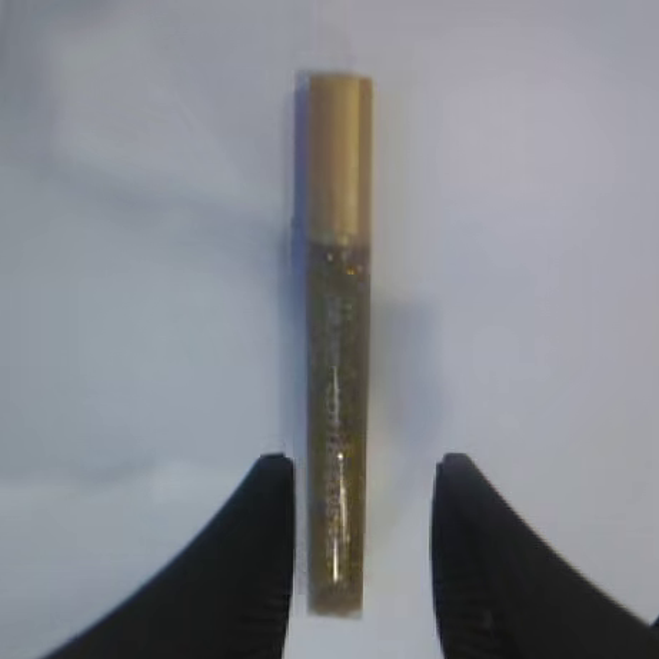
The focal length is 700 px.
The approach depth from the fingertips to the gold glitter glue tube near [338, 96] is about 3.9 cm.
The left/right gap between the gripper fingers and the gold glitter glue tube measures 0.5 cm to the left.
Looking through the wrist camera, the vertical separation between the gripper's forward line and the gold glitter glue tube is 6.4 cm up.
